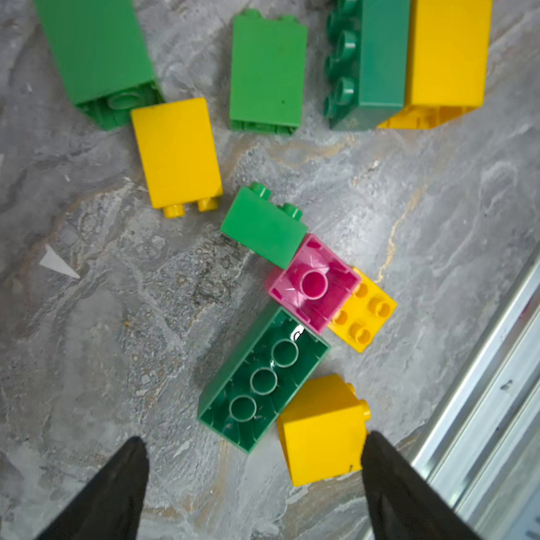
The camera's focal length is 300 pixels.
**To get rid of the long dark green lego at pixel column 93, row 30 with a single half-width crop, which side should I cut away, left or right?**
Left

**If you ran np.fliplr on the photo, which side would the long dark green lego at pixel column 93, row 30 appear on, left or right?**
Right

